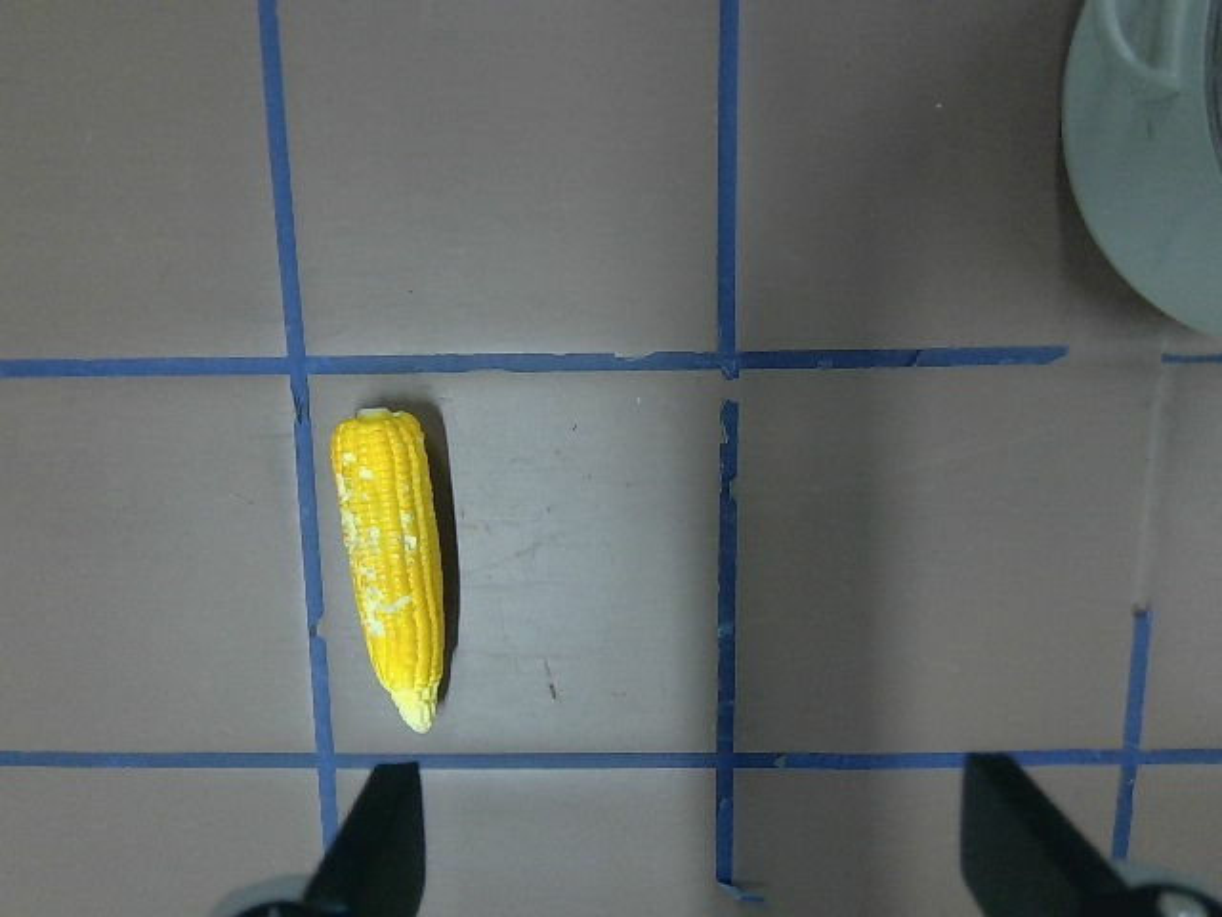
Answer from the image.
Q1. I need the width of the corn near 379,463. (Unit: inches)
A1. 1.8 in

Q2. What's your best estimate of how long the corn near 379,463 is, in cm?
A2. 18.3 cm

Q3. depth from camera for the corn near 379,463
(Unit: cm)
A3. 45.4 cm

